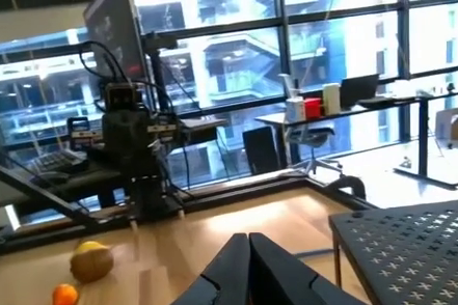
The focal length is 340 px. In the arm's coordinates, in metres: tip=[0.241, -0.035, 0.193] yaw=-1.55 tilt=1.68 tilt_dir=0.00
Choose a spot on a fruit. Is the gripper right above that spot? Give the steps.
Fruit: pixel (64, 294)
Going straight down, the gripper lands: below the image
Error right in the image ~ -0.265 m
Error up in the image ~ 0.319 m
Image right, in the arm's axes = (cos(yaw), sin(yaw)) = (cos(-1.55), sin(-1.55)) = (0.021, -1.000)
Image up, in the arm's axes = (-sin(yaw), cos(yaw)) = (1.000, 0.021)
Move = error right * image right + error up * image up = -0.265 * (0.021, -1.000) + 0.319 * (1.000, 0.021) = (0.313, 0.272) m
Goal = tip + move = (0.241, -0.035) + (0.313, 0.272) = (0.554, 0.237) m
Length of the move = sqrt(0.313**2 + 0.272**2) = 0.415 m
Lined up (within 0.02 m)? 0.415 >= 0.02, so no
